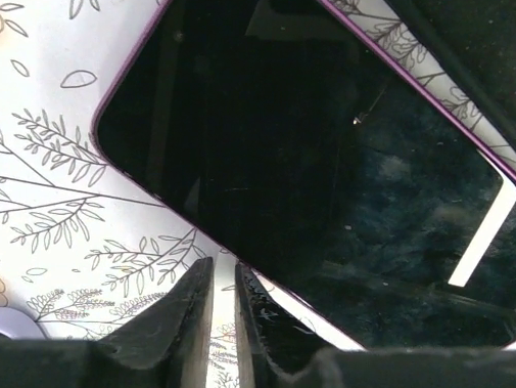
Do you know how far the fingertips are from the black phone case at pixel (413,18) in millimetres?
Something like 93 mm.

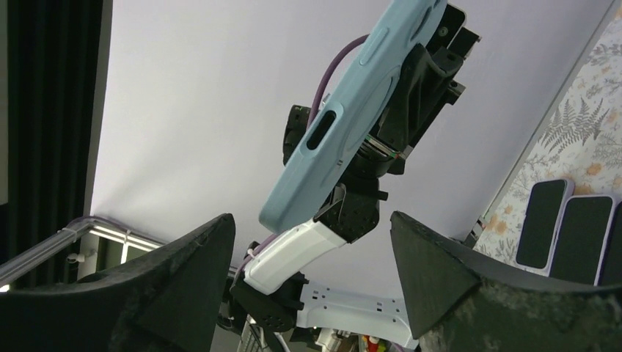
Do you know how far the fingertips are from the light blue case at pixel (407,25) in millimetres?
Something like 92 mm.

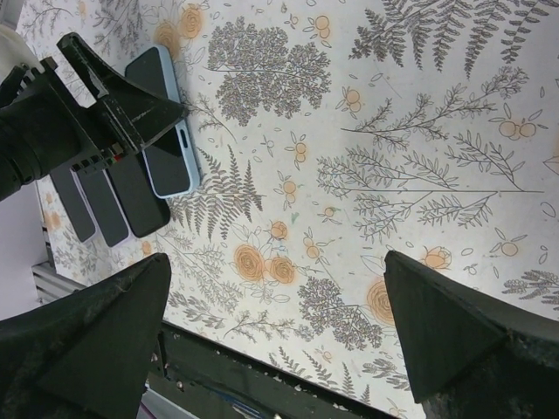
Do you know how far the fingertips are from the phone at pixel (168,156) in millimetres?
Something like 285 mm.

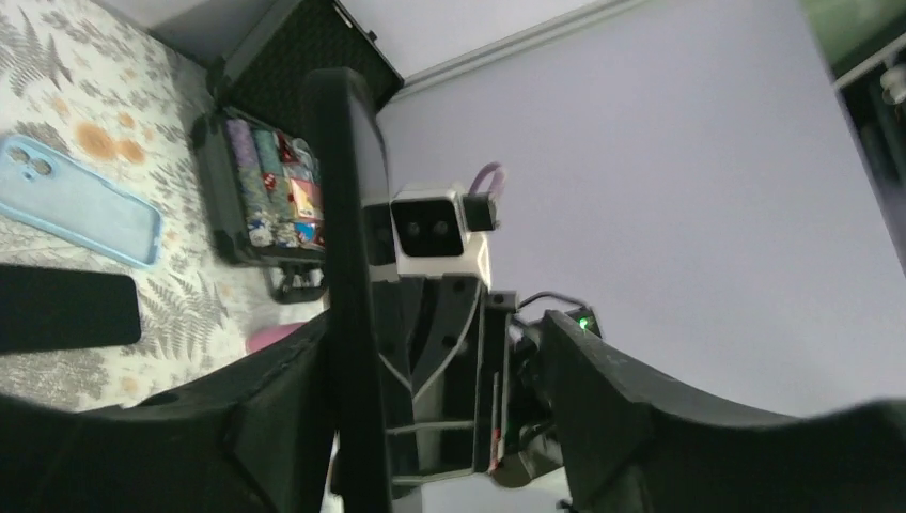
Do you know how far the fingertips are from the black phone in millimetres?
Something like 411 mm.

